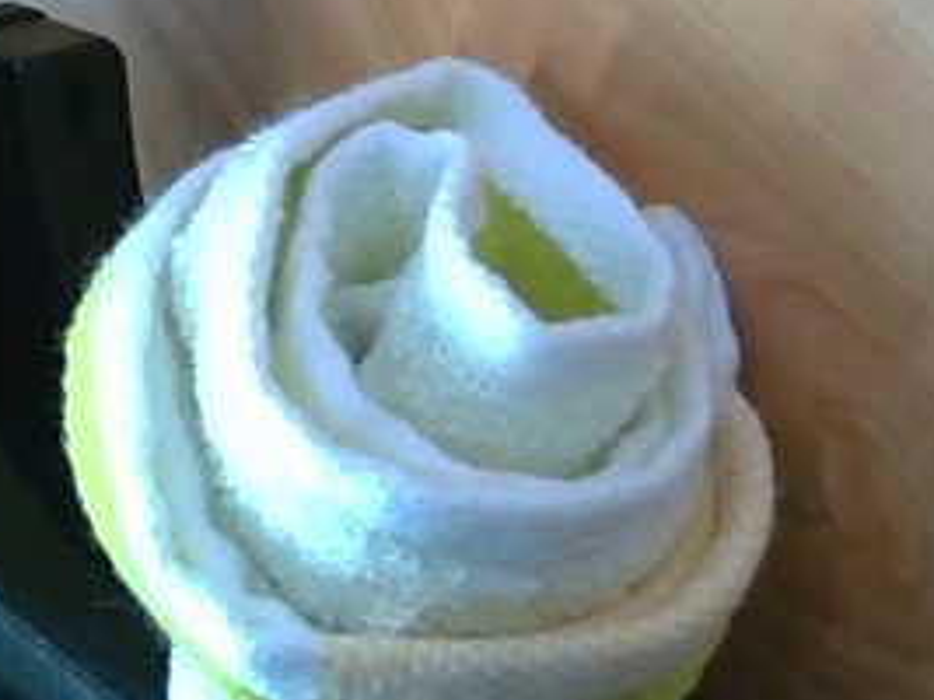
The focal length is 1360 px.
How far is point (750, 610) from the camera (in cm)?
13.3
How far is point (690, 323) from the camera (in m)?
0.108
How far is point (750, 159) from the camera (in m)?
0.115
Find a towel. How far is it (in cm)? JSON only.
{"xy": [418, 446], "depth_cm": 9.9}
